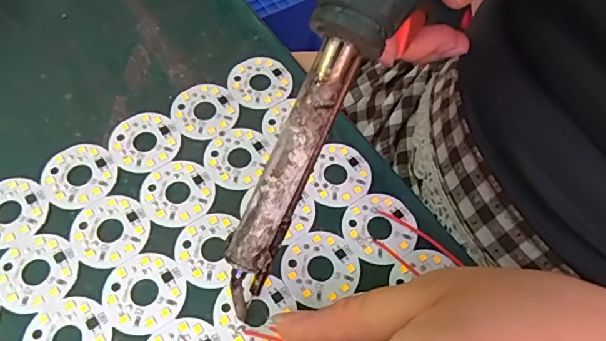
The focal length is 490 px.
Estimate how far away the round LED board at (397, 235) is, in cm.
20.4
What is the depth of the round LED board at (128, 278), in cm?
18.7
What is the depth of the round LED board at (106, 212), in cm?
19.8
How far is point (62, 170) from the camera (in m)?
0.208
